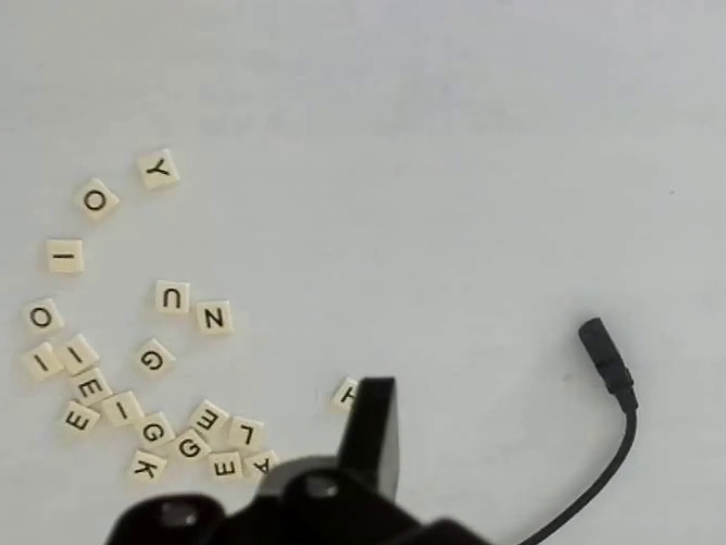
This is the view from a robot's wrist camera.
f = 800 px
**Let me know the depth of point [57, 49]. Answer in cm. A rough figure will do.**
about 45 centimeters

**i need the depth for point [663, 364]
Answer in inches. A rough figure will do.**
about 19 inches

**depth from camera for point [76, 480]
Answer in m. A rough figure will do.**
about 0.50 meters

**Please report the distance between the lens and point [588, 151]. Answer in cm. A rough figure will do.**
about 44 centimeters

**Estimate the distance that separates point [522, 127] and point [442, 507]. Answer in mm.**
about 240 millimeters

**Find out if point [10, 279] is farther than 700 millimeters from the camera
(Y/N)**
N

